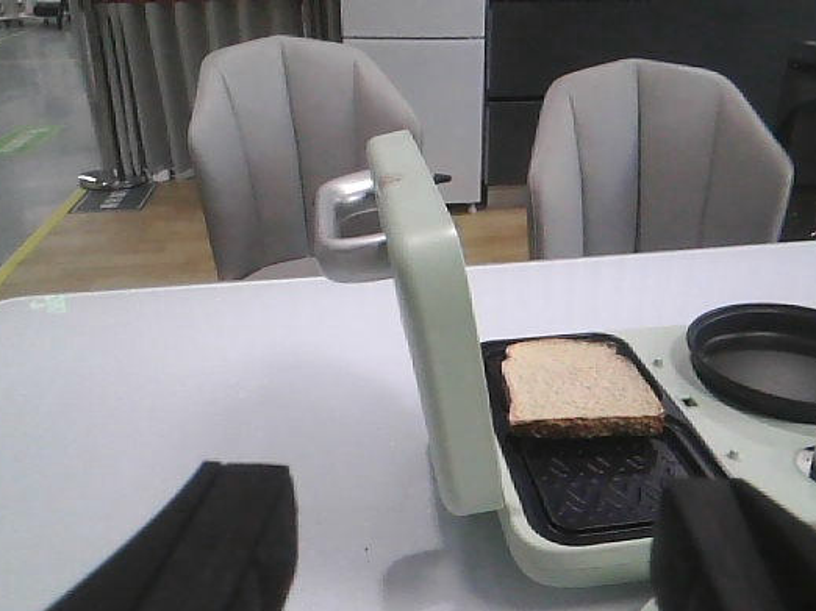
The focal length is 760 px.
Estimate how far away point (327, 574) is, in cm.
48.8
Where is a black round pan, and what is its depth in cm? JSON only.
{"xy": [791, 363], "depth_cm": 62.0}
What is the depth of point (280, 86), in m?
1.640
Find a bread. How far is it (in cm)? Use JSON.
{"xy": [572, 386], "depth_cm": 54.8}
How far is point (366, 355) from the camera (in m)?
0.745
